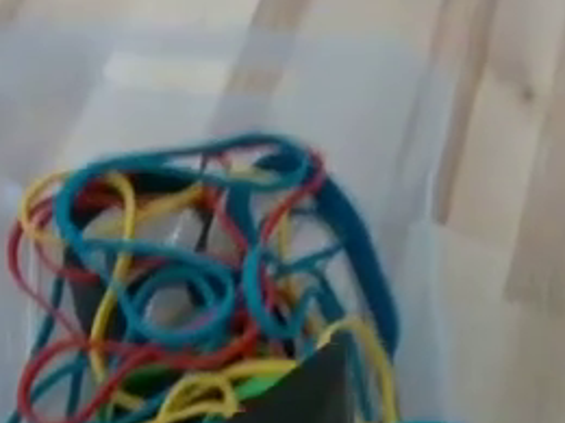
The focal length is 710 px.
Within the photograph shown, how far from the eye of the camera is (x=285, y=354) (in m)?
0.20

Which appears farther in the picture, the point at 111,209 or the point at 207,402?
the point at 111,209

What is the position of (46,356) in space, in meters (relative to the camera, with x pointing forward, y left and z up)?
(0.235, 0.073, -0.047)

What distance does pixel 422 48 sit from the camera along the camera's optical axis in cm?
30.3

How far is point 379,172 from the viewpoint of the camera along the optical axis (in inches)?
11.13

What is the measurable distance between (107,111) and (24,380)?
0.10 meters

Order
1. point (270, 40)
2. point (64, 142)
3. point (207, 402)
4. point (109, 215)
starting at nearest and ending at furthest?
1. point (207, 402)
2. point (109, 215)
3. point (64, 142)
4. point (270, 40)

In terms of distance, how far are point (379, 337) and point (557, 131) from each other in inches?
5.00

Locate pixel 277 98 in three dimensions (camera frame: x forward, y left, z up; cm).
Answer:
(28.8, 0.1, 4.5)

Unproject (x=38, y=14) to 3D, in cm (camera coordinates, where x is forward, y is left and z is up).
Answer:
(28.9, 9.0, 7.4)

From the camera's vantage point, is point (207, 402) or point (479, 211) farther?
point (479, 211)

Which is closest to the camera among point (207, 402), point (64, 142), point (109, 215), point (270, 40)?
point (207, 402)

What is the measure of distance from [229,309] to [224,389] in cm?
2.4

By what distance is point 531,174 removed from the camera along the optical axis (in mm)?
289

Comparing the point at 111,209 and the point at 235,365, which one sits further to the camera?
the point at 111,209

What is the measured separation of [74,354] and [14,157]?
0.253 ft

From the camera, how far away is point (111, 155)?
27.4 centimetres

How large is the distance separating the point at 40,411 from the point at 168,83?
12.8cm

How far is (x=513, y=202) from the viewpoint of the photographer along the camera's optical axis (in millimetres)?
284

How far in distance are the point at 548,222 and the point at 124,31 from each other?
7.33 inches

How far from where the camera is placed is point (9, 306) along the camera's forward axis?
25.3cm

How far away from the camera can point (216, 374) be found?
0.640 feet

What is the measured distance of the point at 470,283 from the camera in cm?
27.1
